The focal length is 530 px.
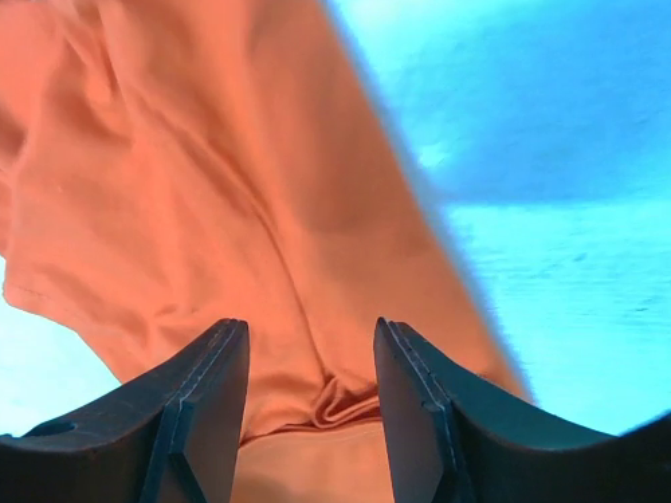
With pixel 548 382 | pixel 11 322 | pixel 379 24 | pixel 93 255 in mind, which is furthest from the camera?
pixel 11 322

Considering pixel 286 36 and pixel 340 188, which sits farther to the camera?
pixel 340 188

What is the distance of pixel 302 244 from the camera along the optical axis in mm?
205

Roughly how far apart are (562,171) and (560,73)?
2.9cm

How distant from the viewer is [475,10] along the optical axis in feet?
0.471

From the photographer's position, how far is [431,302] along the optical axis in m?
0.202

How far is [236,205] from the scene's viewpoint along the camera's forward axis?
8.01 inches

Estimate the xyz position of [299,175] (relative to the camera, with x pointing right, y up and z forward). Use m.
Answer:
(-0.013, 0.027, 0.188)

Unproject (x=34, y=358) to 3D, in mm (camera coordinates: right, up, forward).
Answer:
(-186, -66, 314)

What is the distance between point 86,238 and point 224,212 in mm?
79

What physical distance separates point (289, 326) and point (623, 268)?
0.129 m

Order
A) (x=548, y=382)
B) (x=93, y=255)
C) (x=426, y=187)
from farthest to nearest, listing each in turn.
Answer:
(x=93, y=255) > (x=548, y=382) > (x=426, y=187)

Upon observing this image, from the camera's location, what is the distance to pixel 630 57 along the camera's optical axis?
0.140m

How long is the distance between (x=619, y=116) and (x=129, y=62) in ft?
0.510

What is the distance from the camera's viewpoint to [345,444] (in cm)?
26.3

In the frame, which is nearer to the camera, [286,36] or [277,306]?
[286,36]

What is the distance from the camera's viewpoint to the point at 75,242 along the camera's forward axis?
244 mm

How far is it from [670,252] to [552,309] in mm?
40

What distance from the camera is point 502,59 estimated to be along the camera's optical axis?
149 mm

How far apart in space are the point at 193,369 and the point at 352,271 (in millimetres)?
110

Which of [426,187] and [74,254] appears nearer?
[426,187]

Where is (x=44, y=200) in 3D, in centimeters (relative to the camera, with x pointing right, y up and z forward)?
(-13.2, 2.3, 23.4)

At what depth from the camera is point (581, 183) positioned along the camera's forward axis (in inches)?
6.35
